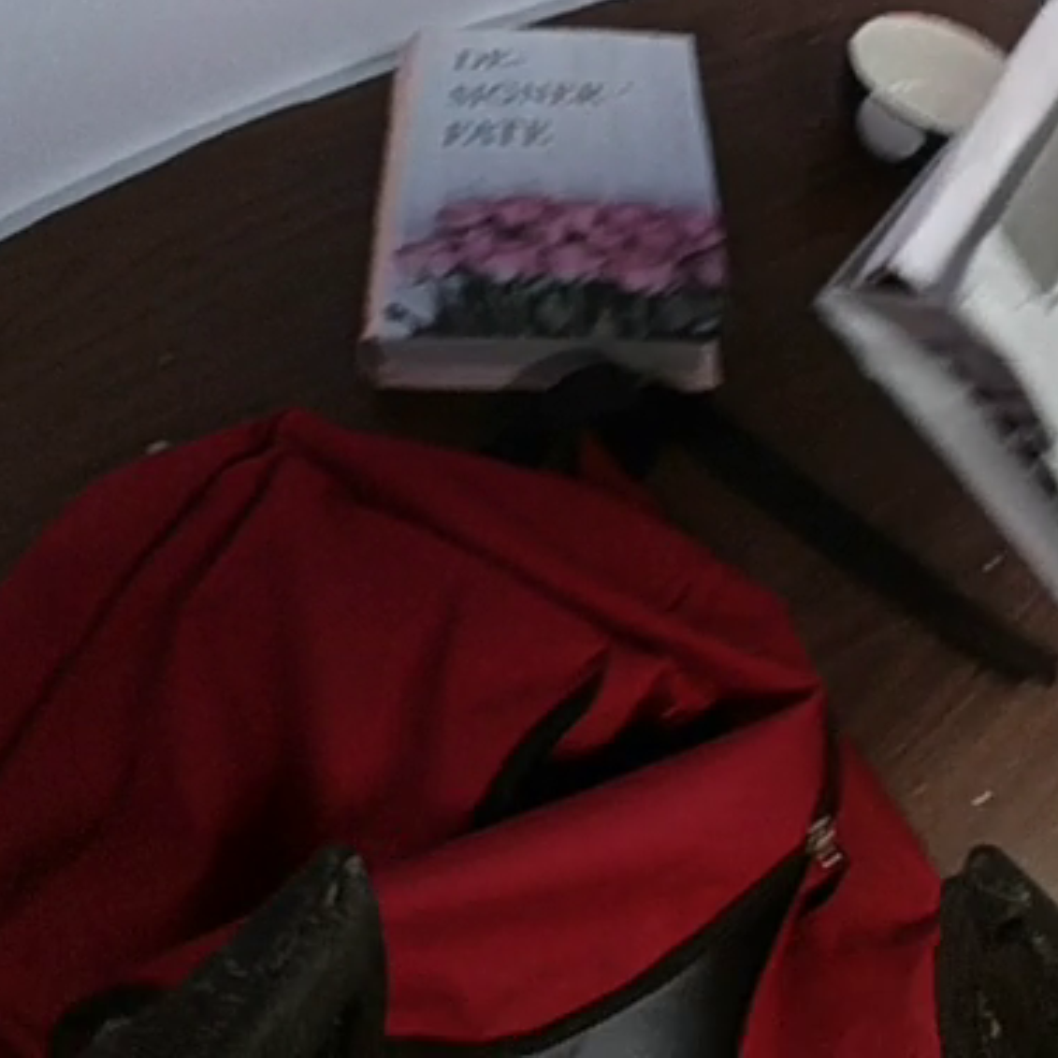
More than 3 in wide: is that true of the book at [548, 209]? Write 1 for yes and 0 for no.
1
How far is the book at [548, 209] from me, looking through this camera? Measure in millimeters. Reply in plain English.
The distance between the lens and the book at [548, 209] is 428 mm.
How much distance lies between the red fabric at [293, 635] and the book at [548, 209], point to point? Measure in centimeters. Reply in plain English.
A string stretched from the red fabric at [293, 635] to the book at [548, 209] would measure 22.9 cm.
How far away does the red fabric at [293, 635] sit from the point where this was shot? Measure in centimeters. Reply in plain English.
The distance from the camera to the red fabric at [293, 635] is 28.5 cm.
